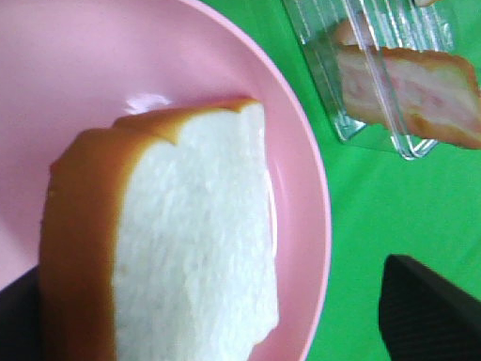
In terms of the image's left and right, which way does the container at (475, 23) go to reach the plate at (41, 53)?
left

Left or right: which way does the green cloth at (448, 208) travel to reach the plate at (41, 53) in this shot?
left

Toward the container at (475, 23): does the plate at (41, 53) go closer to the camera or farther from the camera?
farther

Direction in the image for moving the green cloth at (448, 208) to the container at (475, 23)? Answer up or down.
up

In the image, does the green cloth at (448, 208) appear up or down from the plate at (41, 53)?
down

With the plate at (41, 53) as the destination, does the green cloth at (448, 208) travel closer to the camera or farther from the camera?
closer

